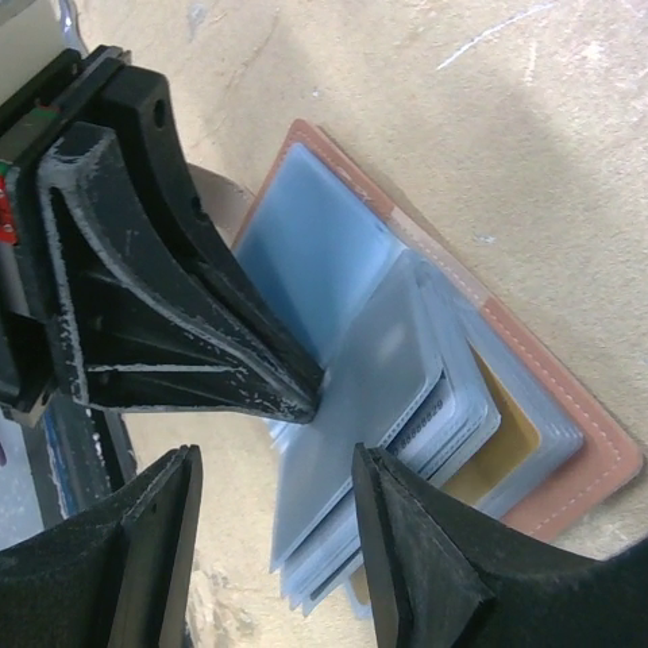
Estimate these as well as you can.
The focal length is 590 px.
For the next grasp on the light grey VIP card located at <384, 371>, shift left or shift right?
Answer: Going by the photo, right.
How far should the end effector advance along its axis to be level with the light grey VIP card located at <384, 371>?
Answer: About 2.3 cm along the axis.
